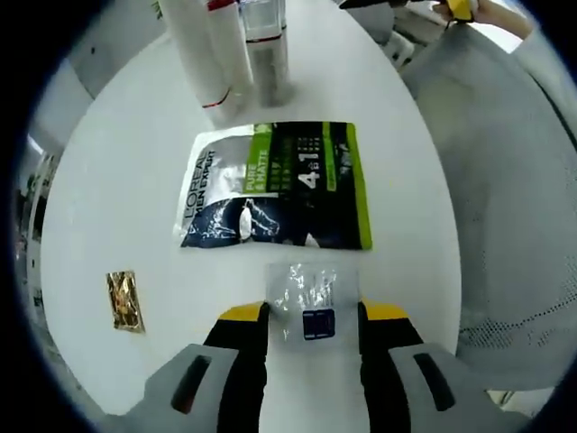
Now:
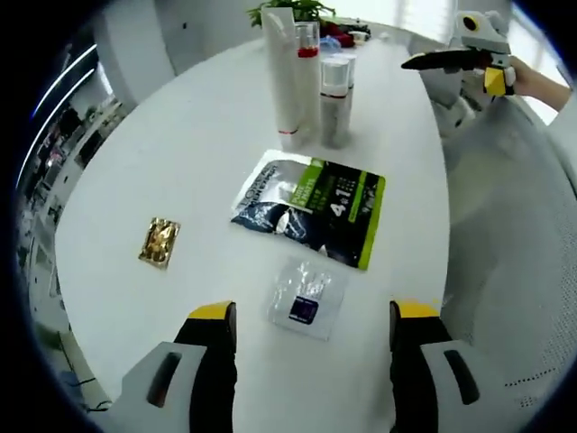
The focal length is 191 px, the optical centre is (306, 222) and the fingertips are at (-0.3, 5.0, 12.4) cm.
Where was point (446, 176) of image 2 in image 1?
[416, 103]
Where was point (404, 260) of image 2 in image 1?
[409, 219]
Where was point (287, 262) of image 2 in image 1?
[272, 273]
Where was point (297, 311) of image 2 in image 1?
[312, 328]
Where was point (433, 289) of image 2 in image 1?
[447, 246]
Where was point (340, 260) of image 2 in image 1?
[336, 246]
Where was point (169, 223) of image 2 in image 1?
[122, 274]
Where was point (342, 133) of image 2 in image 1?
[283, 84]
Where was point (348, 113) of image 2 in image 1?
[286, 59]
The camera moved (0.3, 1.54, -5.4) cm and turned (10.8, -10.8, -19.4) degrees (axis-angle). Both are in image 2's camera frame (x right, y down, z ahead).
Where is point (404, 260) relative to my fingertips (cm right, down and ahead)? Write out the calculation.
In image 1: (409, 219)
Lens distortion: large, but it mostly cancels out here
With the camera's turn undone = (409, 219) rotated by (-10.8, 10.8, 19.4) degrees = (453, 304)
Shift in x = 453 − 404 = 49 px
Pixels from centre = 453 − 306 = 147 px
Depth = (focal length × move right − pixels from centre × move ahead) / shift = (191 × 0.3 − 147 × (-5.4)) / 49 = (57.3 − (-793.8)) / 49 = 851.1 / 49 = 17.4 cm
Right of the camera ≈ 9.9 cm
Down from the camera ≈ 3.9 cm
From the fingertips = (right, down, depth) − fingertips = (9.9, 3.9, 17.4) − (-0.3, 5.0, 12.4) = (10.2, -1.1, 5.0) cm
Would closing now pinch that exact spot? no
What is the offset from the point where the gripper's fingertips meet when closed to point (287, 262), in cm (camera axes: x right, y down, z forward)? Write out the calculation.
In image 1: (272, 273)
Lens distortion: small
With the camera's turn undone = (272, 273) rotated by (-10.8, 10.8, 19.4) degrees = (285, 303)
Shift in y = 303 − 262 = 41 px
Pixels from centre = 303 − 222 = 81 px
Depth = (focal length × move down − pixels from centre × move ahead) / shift = (191 × 1.54 − 81 × (-5.4)) / 41 = (294.14 − (-437.4)) / 41 = 731.54 / 41 = 17.8 cm
Right of the camera ≈ -1.9 cm
Down from the camera ≈ 3.9 cm
From the fingertips = (right, down, depth) − fingertips = (-1.9, 3.9, 17.8) − (-0.3, 5.0, 12.4) = (-1.6, -1.1, 5.4) cm
Would closing now pinch that exact spot? no
